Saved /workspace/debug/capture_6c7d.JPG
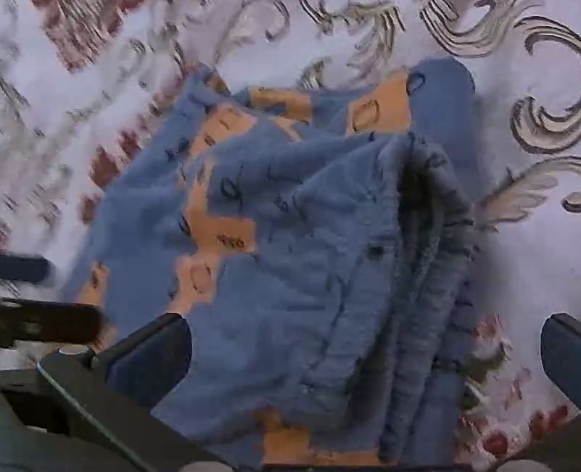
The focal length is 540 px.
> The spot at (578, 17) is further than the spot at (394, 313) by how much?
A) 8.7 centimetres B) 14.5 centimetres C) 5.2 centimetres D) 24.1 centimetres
C
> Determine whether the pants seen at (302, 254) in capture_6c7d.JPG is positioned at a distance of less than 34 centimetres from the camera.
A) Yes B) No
A
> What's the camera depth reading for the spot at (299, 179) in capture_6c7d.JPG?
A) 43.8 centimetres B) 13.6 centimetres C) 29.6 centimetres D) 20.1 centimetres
D
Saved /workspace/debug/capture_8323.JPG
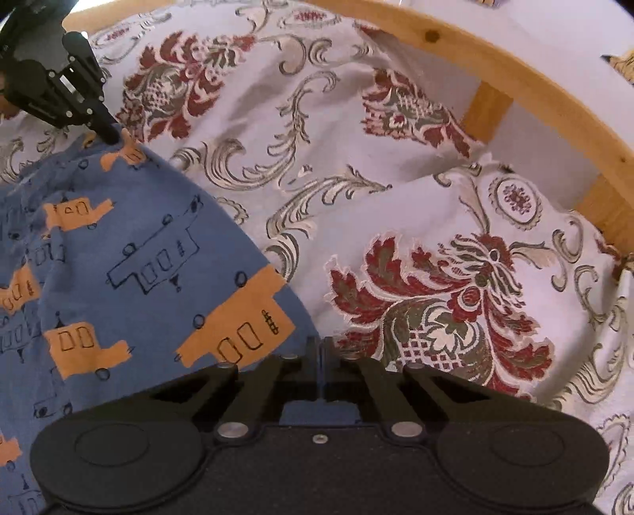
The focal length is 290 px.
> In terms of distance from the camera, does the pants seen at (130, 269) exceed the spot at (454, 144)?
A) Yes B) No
B
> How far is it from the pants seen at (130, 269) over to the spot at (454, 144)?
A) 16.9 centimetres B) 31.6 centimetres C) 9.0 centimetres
B
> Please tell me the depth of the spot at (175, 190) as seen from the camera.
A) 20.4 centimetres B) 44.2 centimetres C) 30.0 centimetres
A
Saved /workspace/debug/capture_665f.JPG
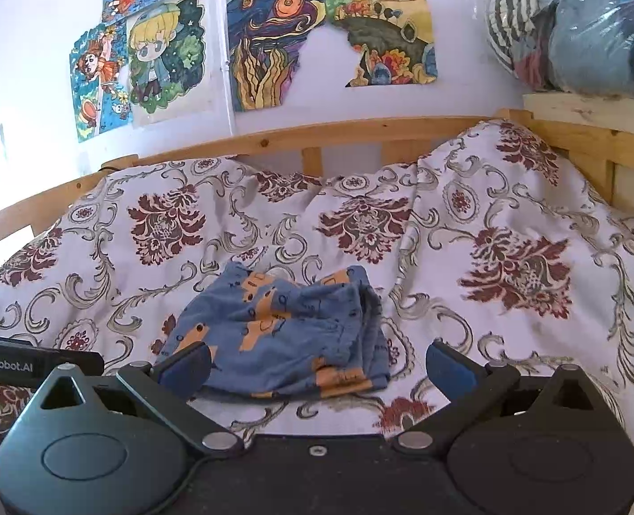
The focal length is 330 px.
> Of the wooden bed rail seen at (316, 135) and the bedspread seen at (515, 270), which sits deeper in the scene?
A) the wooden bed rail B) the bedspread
A
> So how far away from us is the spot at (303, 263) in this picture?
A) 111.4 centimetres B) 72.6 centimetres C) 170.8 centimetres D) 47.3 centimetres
D
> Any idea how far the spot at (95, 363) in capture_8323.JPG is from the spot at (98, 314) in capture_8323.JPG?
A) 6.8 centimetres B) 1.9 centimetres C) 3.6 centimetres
C
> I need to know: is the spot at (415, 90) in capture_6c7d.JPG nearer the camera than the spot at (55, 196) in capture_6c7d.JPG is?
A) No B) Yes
B
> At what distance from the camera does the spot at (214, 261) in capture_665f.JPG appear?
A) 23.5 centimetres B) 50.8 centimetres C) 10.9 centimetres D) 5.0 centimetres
B
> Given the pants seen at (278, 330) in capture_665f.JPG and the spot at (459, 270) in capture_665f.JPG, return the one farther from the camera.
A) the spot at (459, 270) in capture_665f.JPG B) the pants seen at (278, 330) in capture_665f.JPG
A
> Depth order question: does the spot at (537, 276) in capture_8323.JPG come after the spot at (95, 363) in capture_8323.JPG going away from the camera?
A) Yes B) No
A
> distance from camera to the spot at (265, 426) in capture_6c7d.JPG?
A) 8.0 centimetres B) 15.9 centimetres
B
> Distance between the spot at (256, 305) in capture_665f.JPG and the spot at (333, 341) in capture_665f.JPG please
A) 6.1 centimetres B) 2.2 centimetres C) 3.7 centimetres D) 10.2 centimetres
D
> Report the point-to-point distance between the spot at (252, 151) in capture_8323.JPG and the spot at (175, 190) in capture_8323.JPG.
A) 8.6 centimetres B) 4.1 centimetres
A
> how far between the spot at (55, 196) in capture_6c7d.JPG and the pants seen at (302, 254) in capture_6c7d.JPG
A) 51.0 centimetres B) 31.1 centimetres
B
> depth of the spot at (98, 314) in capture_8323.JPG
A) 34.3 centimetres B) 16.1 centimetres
B
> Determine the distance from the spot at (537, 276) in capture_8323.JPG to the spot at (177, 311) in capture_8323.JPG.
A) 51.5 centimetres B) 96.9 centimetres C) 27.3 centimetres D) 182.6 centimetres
C
